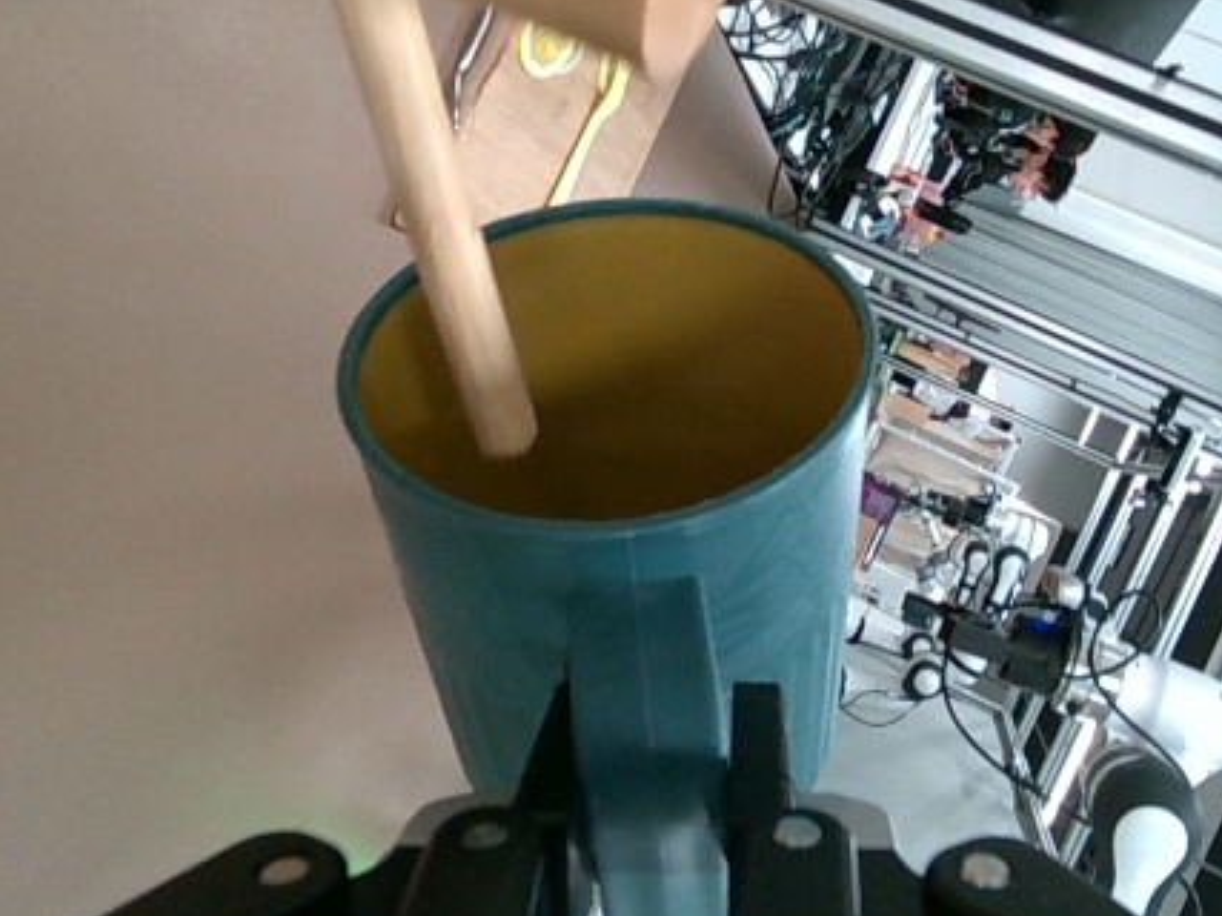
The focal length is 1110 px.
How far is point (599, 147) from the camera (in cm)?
85.3
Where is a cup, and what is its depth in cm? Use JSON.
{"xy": [653, 562], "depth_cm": 13.9}
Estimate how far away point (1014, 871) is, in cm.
10.8
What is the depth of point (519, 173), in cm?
73.9
